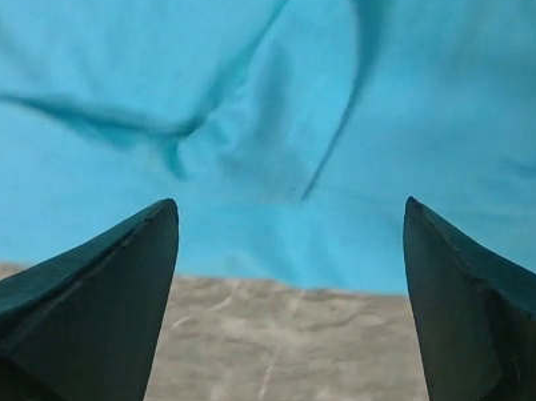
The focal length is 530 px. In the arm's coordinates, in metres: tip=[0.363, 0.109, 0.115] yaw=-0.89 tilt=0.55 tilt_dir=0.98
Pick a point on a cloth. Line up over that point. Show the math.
Cloth: pixel (288, 33)
Going straight down, the gripper lands at: (337, 113)
Error right in the picture ≈ -0.022 m
Error up in the picture ≈ 0.036 m
Picture right, in the arm's axes = (cos(yaw), sin(yaw)) = (cos(-0.89), sin(-0.89)) = (0.629, -0.777)
Picture up, in the arm's axes = (-sin(yaw), cos(yaw)) = (0.777, 0.629)
Move = error right × picture right + error up × picture up = -0.022 × (0.629, -0.777) + 0.036 × (0.777, 0.629) = (0.014, 0.040) m
New position = tip + move = (0.363, 0.109) + (0.014, 0.040) = (0.377, 0.149) m
Length of the move = √(0.014² + 0.040²) = 0.042 m
Already lined up (within 0.02 m)? 0.042 ≥ 0.02, so no
